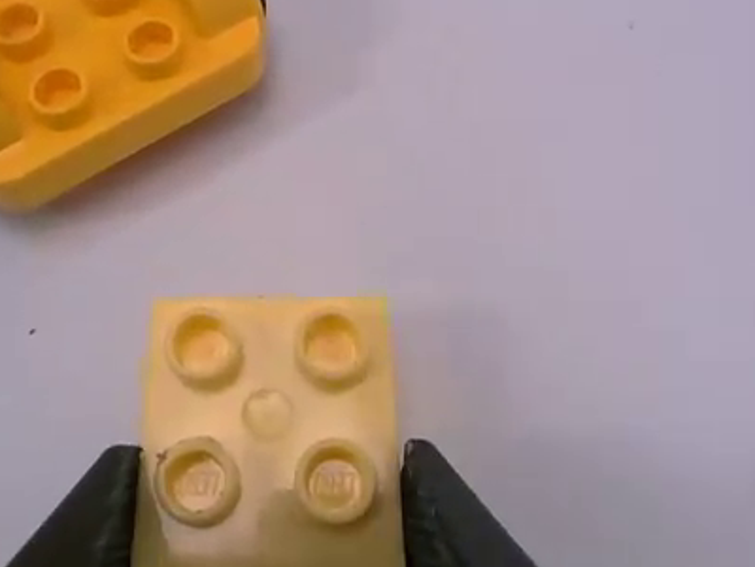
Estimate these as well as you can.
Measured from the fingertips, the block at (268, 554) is 0.5 inches away.
